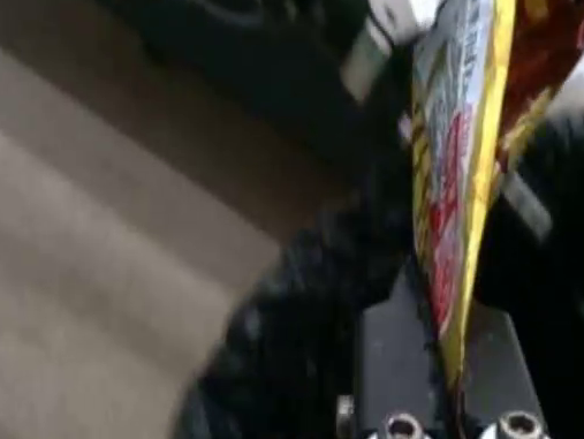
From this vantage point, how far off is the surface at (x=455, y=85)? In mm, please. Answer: 124 mm.
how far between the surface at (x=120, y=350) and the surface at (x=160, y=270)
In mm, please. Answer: 131 mm.
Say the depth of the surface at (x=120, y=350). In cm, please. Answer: 64.3 cm.
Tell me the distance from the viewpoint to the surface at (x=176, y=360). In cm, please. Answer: 66.6 cm.
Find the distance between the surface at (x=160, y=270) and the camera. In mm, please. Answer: 758 mm.
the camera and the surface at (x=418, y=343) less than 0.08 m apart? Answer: No.
